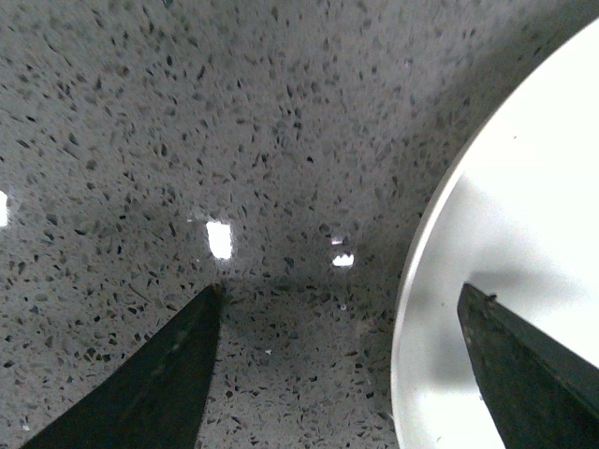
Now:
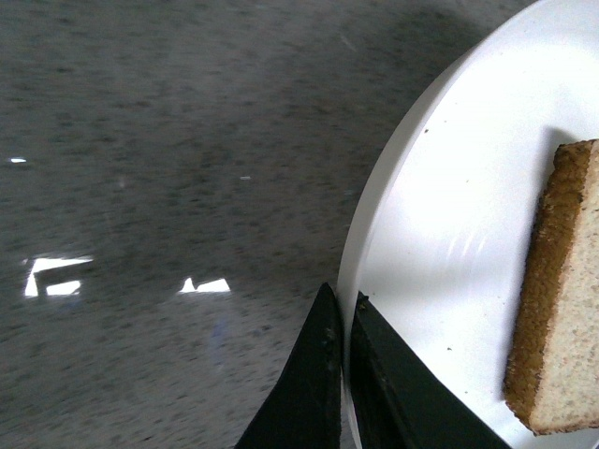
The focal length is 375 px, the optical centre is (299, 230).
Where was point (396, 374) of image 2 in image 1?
on the gripper
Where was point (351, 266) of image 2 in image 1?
moved
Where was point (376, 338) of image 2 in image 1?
on the gripper
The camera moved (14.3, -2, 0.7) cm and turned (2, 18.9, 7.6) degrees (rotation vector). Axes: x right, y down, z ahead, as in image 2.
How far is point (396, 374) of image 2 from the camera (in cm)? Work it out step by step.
Same point in image 1: it moves with the camera, so can't triangulate
Estimated depth ~ 6.8 cm
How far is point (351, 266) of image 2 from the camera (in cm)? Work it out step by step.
Same point in image 1: it moved, so can't triangulate
Estimated depth ~ 8.8 cm
